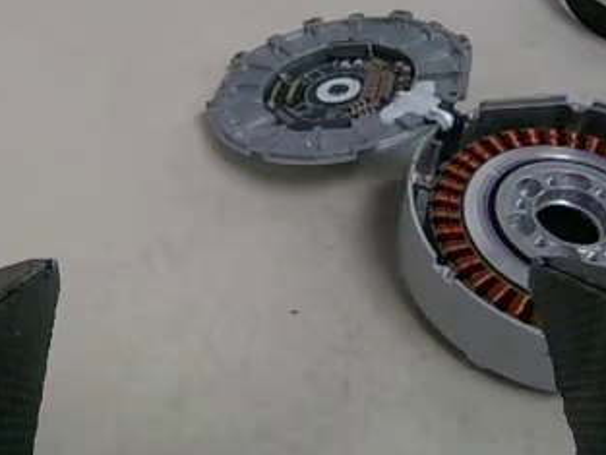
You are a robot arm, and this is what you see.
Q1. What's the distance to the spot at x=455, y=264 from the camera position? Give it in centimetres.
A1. approximately 21.9 centimeters

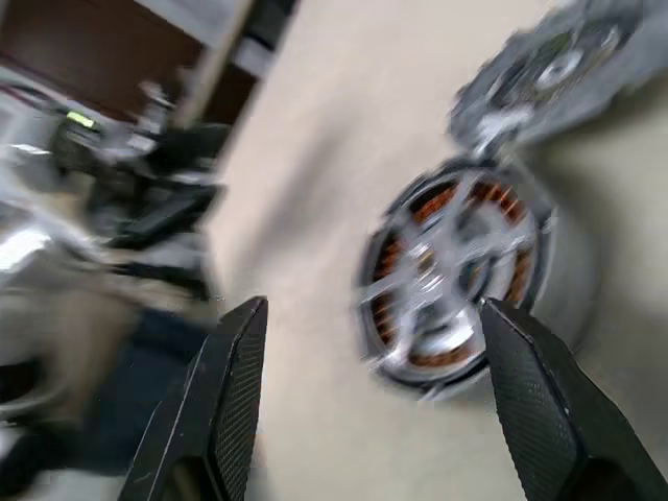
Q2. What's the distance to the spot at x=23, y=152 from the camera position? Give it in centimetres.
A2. approximately 23.6 centimeters

